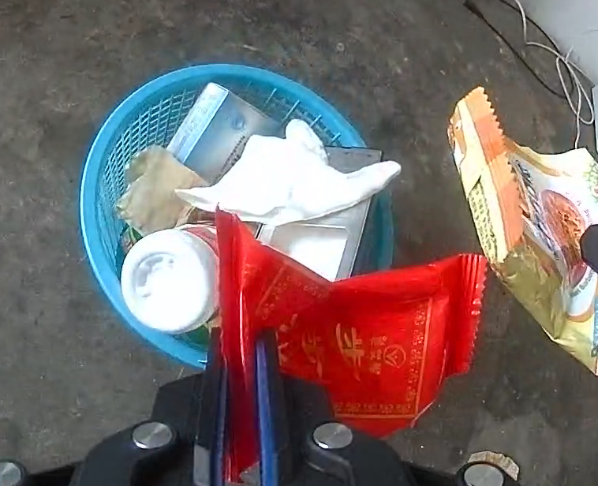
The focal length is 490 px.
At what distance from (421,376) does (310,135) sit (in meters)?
0.286

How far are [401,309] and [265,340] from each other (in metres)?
0.048

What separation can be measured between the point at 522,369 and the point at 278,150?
601 mm

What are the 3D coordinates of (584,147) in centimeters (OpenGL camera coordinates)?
(68.6, 21.7, -99.6)

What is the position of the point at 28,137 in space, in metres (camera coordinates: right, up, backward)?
(-0.317, 0.124, -0.498)

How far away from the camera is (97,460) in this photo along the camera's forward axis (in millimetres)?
68

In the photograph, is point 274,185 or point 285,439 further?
point 274,185

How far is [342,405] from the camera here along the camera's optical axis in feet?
0.460

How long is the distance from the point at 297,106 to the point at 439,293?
1.004ft

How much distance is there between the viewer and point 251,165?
0.364m

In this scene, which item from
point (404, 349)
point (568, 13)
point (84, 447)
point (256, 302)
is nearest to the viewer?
point (256, 302)

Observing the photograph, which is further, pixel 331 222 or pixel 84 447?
pixel 84 447

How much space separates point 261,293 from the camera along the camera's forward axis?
11.6 centimetres

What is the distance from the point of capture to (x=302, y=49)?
70.3cm

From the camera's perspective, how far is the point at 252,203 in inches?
13.66

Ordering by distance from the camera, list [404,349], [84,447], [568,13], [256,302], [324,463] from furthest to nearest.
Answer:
1. [568,13]
2. [84,447]
3. [404,349]
4. [256,302]
5. [324,463]

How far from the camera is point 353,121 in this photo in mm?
703

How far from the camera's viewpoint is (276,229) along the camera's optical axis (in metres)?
0.347

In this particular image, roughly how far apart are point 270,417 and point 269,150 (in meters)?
0.299

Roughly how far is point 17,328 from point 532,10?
1.287 metres

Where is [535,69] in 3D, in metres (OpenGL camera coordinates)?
(0.565, 0.397, -0.990)

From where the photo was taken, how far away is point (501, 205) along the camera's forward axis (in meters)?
0.138

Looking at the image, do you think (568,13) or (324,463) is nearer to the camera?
(324,463)
